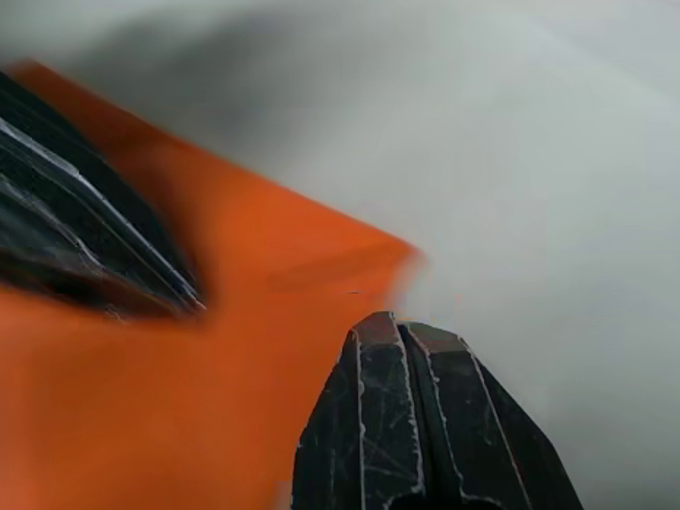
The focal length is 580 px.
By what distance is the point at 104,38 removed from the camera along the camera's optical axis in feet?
0.523

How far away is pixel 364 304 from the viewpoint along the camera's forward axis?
109mm

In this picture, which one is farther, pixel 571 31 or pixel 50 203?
pixel 571 31

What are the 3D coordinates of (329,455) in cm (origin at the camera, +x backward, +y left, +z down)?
(-6.2, 0.1, 2.2)

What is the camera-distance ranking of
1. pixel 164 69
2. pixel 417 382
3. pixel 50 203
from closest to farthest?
pixel 417 382 → pixel 50 203 → pixel 164 69

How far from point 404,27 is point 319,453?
0.137m

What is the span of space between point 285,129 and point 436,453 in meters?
0.097

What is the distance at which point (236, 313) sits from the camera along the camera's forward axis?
0.109 metres

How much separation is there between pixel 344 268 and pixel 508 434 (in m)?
0.056

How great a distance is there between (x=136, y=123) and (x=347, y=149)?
51 mm

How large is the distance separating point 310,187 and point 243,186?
0.015 meters

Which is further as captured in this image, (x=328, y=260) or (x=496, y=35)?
(x=496, y=35)

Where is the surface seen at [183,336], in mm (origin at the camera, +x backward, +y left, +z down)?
(-108, 29, 15)

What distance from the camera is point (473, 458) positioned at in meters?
0.062

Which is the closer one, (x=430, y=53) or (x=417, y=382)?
(x=417, y=382)

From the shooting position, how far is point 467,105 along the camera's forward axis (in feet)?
0.480

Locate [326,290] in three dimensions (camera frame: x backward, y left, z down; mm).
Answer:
(-111, 2, 7)

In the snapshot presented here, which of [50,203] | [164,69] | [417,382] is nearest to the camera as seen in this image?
[417,382]

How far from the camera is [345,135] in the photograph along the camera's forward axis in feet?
0.458

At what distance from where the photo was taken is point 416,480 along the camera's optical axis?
59mm

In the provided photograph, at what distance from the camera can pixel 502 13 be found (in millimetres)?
171

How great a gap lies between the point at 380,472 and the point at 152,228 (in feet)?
0.213

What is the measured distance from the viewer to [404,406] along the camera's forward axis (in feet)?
0.221
